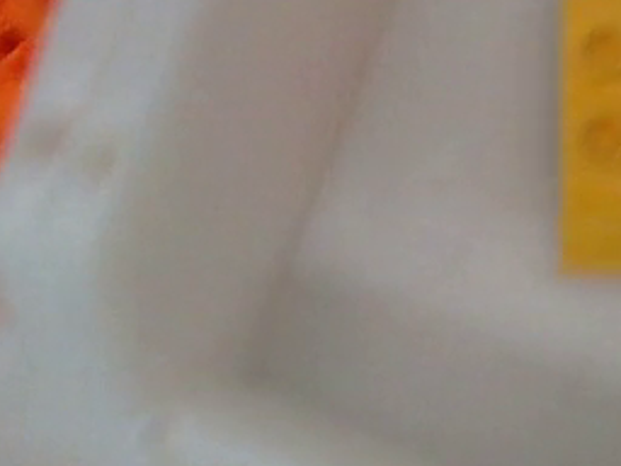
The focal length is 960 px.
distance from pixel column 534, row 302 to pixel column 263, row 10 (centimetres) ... 8
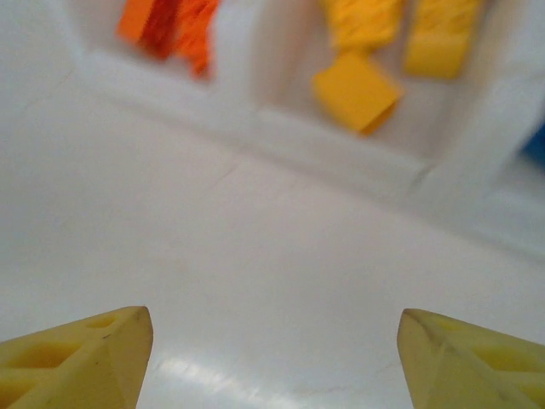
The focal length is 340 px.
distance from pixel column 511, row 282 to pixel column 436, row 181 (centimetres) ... 9
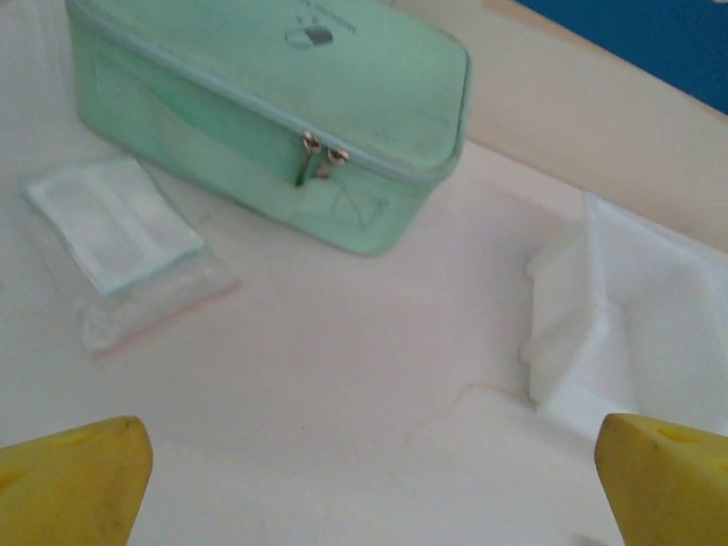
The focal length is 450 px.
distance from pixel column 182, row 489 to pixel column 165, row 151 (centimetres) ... 20
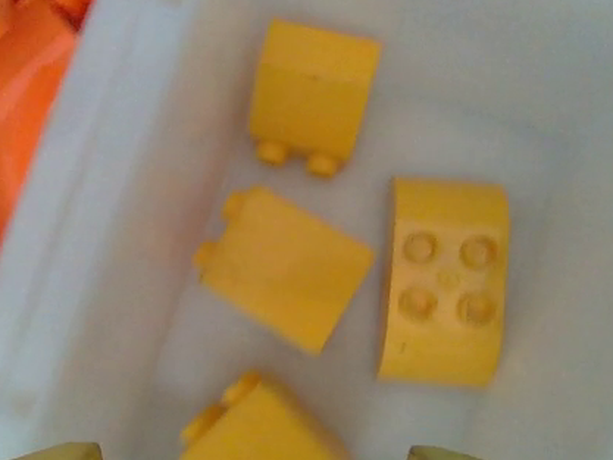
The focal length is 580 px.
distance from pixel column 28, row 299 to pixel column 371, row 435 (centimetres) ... 11
